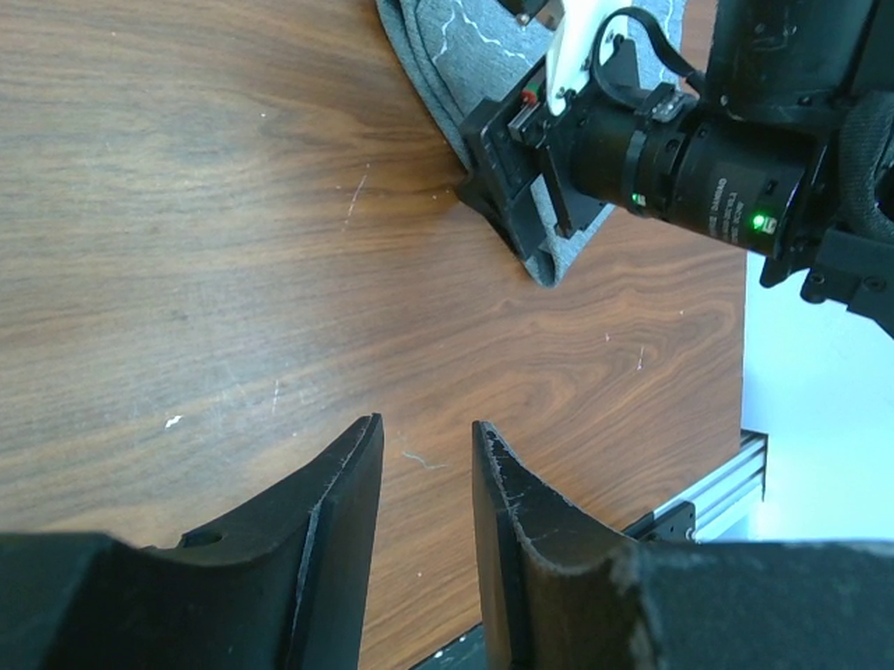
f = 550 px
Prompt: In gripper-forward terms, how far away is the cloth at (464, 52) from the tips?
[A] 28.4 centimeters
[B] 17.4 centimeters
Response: A

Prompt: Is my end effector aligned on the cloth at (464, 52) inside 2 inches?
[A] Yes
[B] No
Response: A

